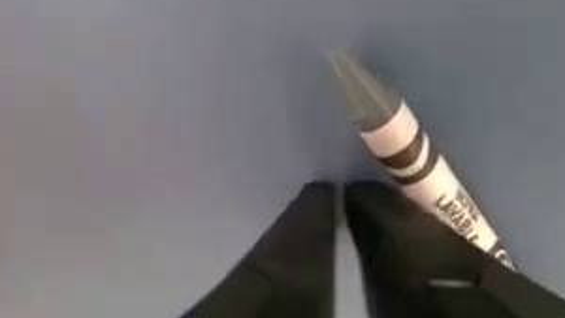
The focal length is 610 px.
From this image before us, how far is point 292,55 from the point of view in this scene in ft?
0.279

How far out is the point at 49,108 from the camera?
94mm

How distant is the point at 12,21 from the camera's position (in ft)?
0.282

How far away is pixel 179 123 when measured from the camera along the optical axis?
93mm

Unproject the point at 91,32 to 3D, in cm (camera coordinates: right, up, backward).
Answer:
(-2.7, 1.8, -8.6)

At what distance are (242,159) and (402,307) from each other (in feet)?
0.106

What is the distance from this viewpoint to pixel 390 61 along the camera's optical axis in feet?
0.276

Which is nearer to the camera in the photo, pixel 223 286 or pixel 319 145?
pixel 223 286

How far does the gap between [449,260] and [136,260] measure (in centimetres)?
5.9

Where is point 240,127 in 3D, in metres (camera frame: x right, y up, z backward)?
(-0.006, 0.005, -0.093)

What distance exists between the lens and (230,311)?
6.3cm

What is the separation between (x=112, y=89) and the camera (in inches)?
3.58

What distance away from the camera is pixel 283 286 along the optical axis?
68 millimetres

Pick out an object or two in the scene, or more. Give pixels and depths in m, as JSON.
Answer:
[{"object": "white crayon", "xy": [409, 160], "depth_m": 0.092}]

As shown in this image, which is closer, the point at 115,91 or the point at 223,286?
the point at 223,286

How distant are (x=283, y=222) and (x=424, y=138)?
0.96 inches

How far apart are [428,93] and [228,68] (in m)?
0.029
